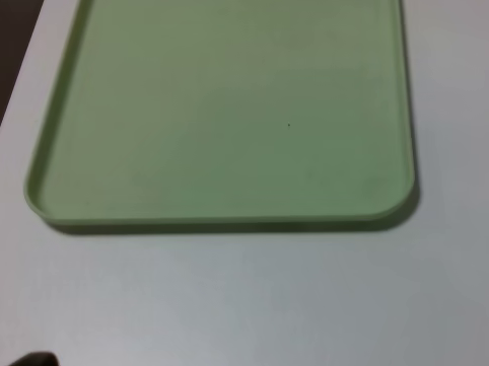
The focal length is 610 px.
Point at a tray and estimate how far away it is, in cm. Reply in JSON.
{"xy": [216, 107], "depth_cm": 42.0}
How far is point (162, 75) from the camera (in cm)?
43.5
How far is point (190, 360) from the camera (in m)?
0.341
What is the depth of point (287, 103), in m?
0.419
